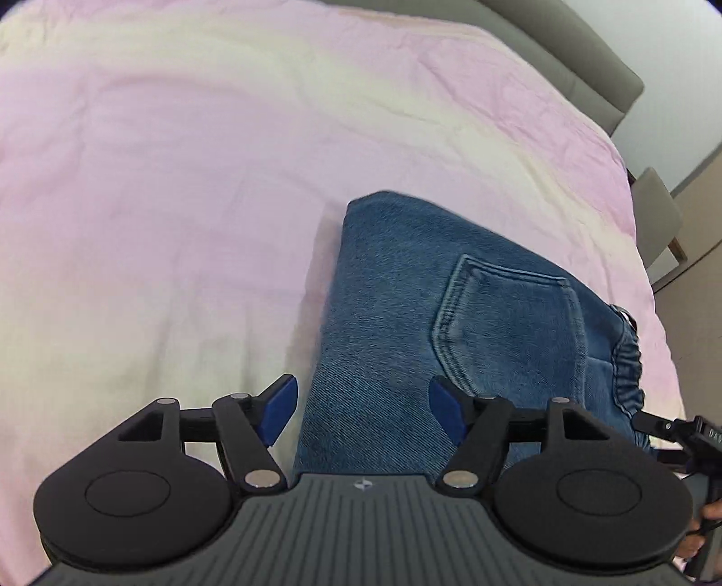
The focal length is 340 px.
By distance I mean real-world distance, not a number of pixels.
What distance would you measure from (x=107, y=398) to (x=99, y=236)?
0.097 meters

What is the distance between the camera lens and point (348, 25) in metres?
0.517

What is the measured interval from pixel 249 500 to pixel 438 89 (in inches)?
24.95

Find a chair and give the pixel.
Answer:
[654, 226]

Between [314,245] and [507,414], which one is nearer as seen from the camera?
[507,414]

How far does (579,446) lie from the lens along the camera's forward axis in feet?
0.199

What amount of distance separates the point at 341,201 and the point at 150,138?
0.166 m

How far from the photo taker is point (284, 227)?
0.219m

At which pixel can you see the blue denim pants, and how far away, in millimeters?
(406, 325), 159 millimeters

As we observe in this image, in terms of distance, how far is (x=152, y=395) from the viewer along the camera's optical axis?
0.139m

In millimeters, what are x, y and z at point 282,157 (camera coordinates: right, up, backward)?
(-60, 118, -254)

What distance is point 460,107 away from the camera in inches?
19.45

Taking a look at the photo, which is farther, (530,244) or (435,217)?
(530,244)

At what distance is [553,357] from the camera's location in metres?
0.179

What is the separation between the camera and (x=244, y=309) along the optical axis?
18.0 centimetres

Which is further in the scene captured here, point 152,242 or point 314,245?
point 314,245

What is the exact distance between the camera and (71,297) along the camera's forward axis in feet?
0.446

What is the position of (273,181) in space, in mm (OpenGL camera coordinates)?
(-61, 90, -236)

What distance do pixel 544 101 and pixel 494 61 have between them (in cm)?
16.2
